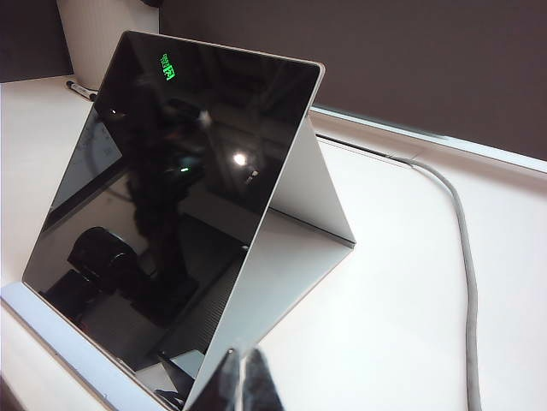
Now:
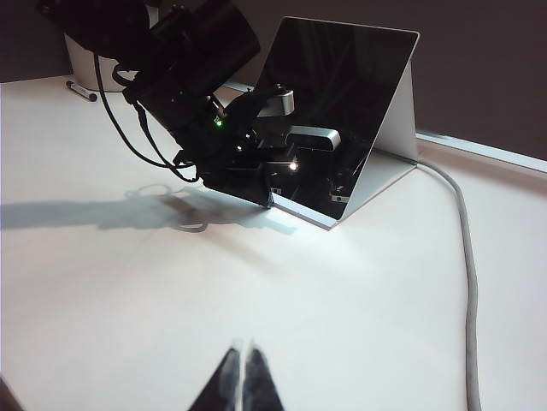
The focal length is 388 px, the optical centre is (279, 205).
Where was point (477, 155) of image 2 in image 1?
[476, 155]
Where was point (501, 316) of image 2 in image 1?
[500, 322]
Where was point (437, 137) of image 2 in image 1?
[436, 137]
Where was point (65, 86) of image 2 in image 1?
[65, 85]
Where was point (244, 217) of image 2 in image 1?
hidden
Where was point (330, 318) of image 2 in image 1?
[331, 325]
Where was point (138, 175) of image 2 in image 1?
hidden
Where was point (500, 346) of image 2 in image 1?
[499, 352]
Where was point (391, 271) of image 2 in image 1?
[392, 276]
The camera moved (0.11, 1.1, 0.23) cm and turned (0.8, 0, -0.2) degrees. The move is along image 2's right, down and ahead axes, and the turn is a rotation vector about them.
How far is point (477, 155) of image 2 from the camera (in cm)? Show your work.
Match in image 1: (476, 155)
Lens distortion: small
Corrected for the turn = (476, 155) rotated by (-0.8, 0, 0.2) degrees = (476, 161)
Disparity in y = 161 - 155 = 6 px, too small to triangulate
Estimated depth ≈ 65.9 cm
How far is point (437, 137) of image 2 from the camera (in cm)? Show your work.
Match in image 1: (436, 137)
Lens distortion: small
Corrected for the turn = (436, 137) rotated by (-0.8, 0, 0.2) degrees = (436, 143)
Disparity in y = 143 - 137 = 6 px, too small to triangulate
Estimated depth ≈ 71.2 cm
